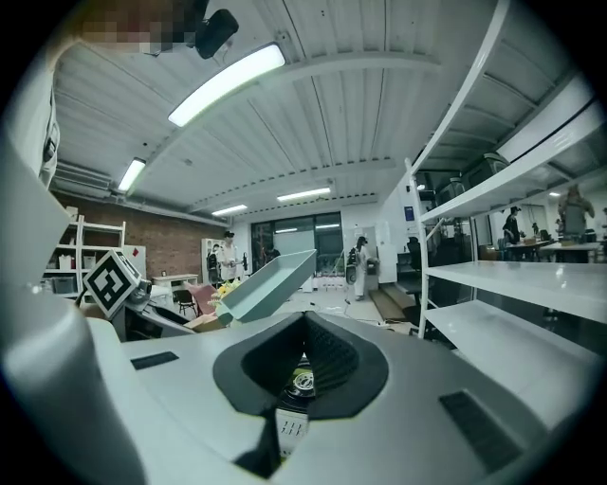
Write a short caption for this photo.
Fisheye view of a busy workshop
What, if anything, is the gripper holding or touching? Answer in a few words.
A light teal tray or bin, it seems
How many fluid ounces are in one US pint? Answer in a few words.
16 fluid ounces
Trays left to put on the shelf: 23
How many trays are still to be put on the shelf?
There are 23 trays still to be put on the shelf.
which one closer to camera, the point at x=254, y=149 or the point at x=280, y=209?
the point at x=254, y=149
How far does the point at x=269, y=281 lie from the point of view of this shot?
0.37 m
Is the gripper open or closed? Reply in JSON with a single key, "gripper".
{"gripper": "closed"}
